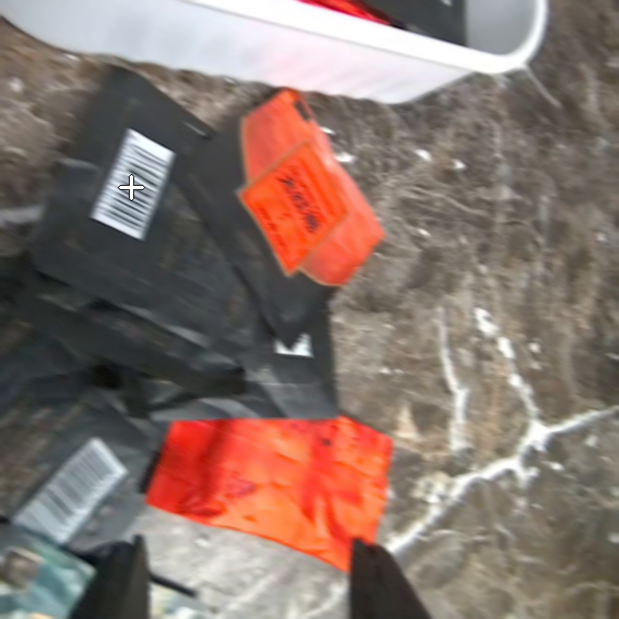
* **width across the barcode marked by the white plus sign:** 1.7 cm
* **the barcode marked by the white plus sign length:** 3.3 cm
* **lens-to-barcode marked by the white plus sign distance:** 16.9 cm
